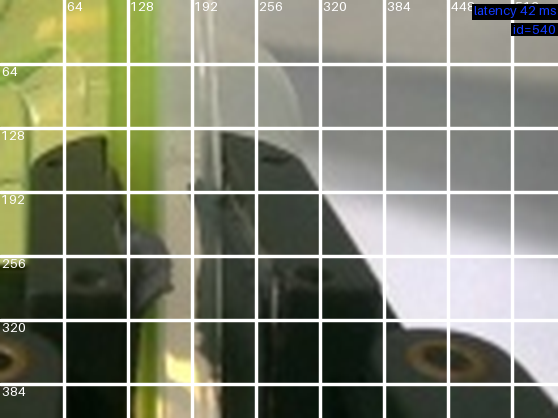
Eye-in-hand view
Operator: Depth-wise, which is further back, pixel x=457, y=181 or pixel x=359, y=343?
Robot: Pixel x=457, y=181.
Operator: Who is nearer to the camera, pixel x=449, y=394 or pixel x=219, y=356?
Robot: Pixel x=449, y=394.
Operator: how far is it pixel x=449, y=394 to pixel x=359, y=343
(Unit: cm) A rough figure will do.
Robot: 1 cm.
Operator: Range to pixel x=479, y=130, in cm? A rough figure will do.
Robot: 34 cm.
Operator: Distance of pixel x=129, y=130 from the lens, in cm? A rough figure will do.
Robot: 11 cm.
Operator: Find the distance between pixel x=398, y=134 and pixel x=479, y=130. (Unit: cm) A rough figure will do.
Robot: 3 cm.
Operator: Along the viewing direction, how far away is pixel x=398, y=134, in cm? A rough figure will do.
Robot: 36 cm.
